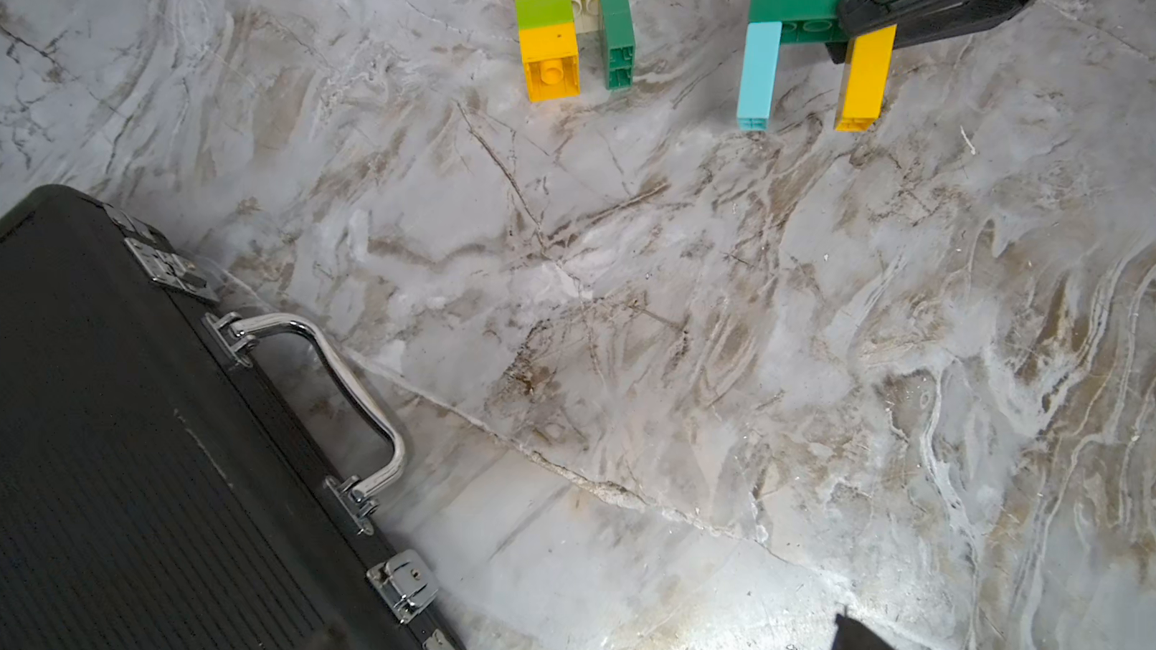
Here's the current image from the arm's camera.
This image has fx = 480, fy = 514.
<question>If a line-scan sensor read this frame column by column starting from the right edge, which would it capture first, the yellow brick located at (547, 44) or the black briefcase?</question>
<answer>the yellow brick</answer>
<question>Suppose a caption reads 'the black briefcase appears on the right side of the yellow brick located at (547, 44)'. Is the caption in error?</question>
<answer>yes</answer>
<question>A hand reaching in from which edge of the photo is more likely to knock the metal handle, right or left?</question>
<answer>left</answer>
